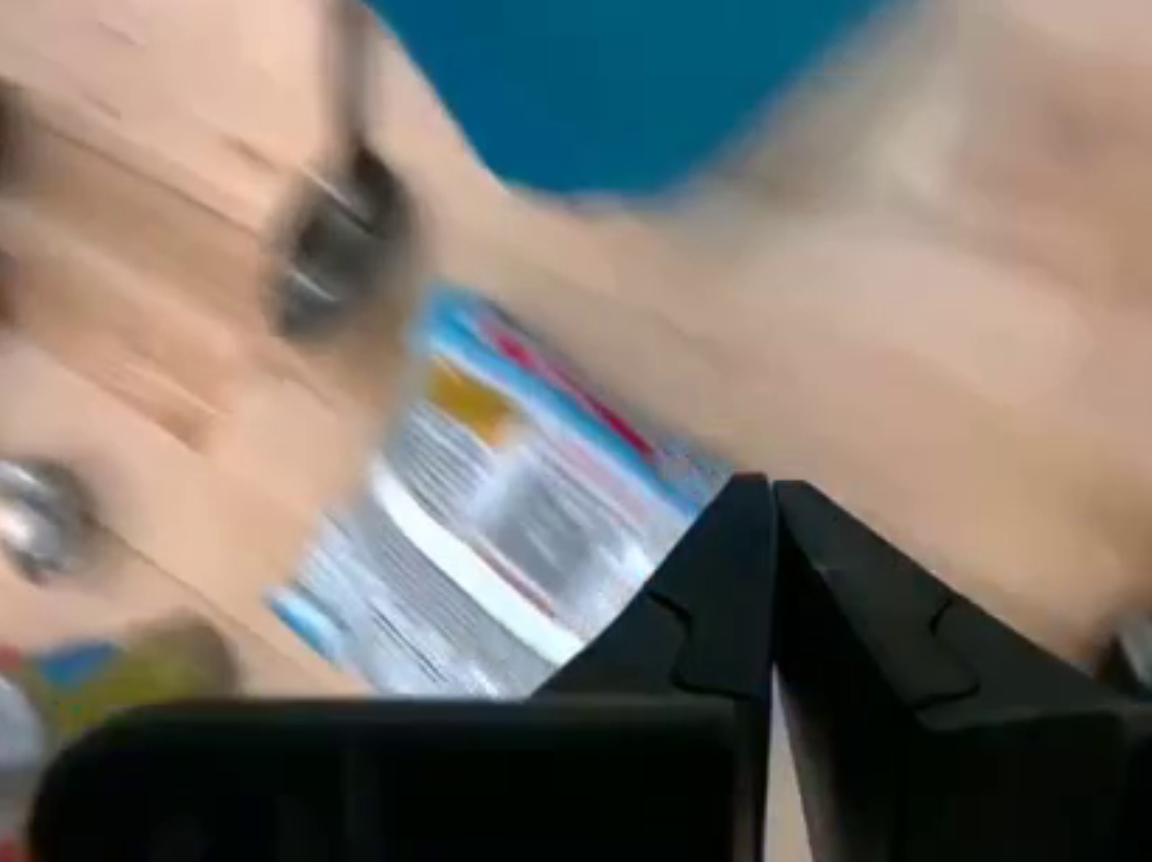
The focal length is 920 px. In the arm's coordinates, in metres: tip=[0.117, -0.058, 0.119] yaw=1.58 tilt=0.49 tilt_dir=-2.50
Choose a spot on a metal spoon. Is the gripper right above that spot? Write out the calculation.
Metal spoon: at (35, 487)
Going straight down, the gripper lands at: (891, 450)
Error right in the picture ≈ -0.298 m
Error up in the picture ≈ -0.019 m
Picture right, in the arm's axes = (cos(yaw), sin(yaw)) = (cos(1.58), sin(1.58)) = (-0.009, 1.000)
Picture up, in the arm's axes = (-sin(yaw), cos(yaw)) = (-1.000, -0.009)
Move = error right × picture right + error up × picture up = -0.298 × (-0.009, 1.000) + (-0.019) × (-1.000, -0.009) = (0.022, -0.298) m
Target = tip + move = (0.117, -0.058) + (0.022, -0.298) = (0.139, -0.356) m
Length of the move = √(0.022² + (-0.298)²) = 0.299 m
Lined up (within 0.02 m)? 0.299 ≥ 0.02, so no
